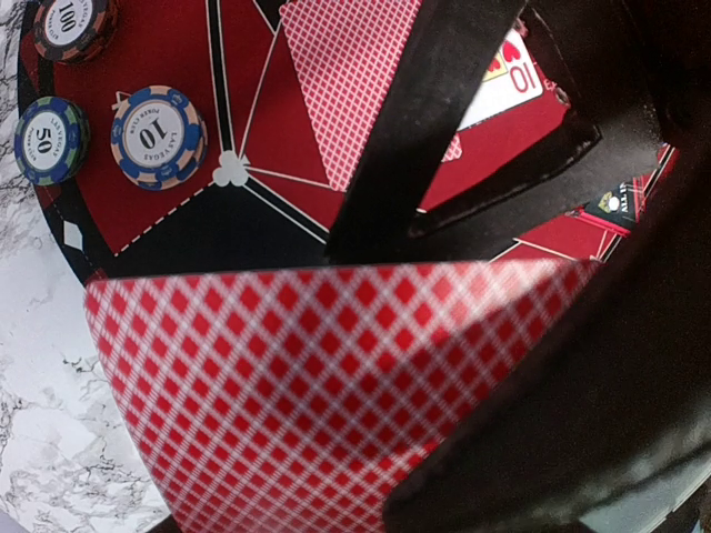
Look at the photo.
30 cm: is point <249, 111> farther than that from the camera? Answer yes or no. No
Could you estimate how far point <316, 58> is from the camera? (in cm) Roughly 14.1 cm
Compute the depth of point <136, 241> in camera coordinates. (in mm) Roughly 152 mm
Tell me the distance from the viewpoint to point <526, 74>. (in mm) Roughly 157 mm
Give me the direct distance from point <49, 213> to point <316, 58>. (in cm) Roughly 14.8 cm
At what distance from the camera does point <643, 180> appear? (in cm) Roughly 18.7 cm
